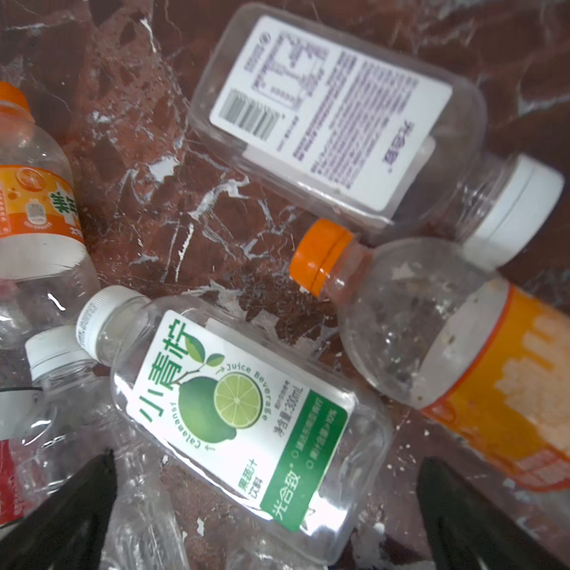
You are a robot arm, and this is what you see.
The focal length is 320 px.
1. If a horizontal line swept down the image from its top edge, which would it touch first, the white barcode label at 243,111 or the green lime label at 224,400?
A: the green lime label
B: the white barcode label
B
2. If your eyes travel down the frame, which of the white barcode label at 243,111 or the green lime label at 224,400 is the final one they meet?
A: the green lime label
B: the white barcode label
A
